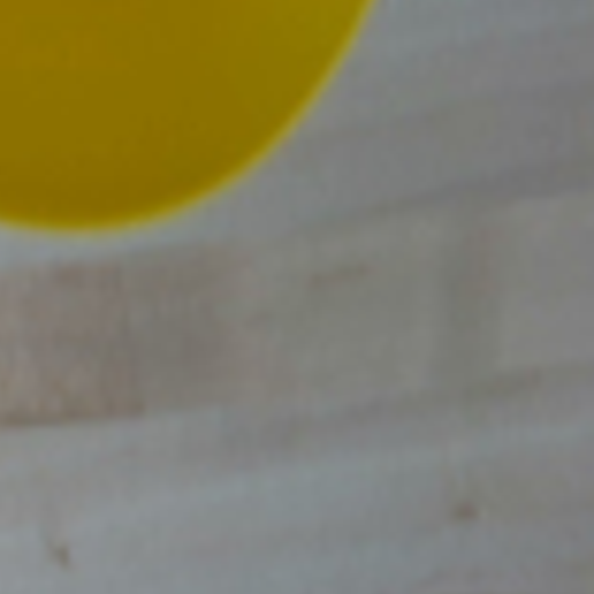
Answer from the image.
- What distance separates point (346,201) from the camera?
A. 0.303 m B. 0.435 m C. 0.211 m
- C
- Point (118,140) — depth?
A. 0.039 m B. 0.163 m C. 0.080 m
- B
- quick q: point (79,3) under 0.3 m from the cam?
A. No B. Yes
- B
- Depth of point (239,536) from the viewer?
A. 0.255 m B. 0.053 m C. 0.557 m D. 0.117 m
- A
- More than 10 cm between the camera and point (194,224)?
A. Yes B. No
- A
